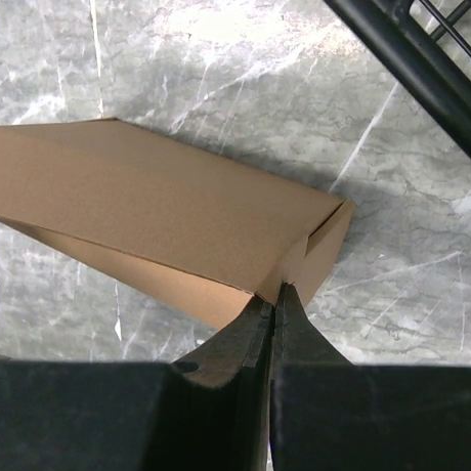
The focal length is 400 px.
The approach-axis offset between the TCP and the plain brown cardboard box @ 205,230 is 2 centimeters.
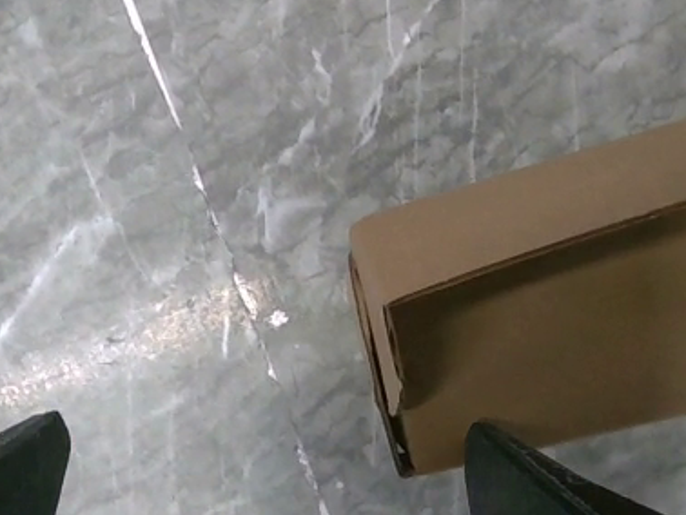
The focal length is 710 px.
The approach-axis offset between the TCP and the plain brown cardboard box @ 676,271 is 2 centimeters.
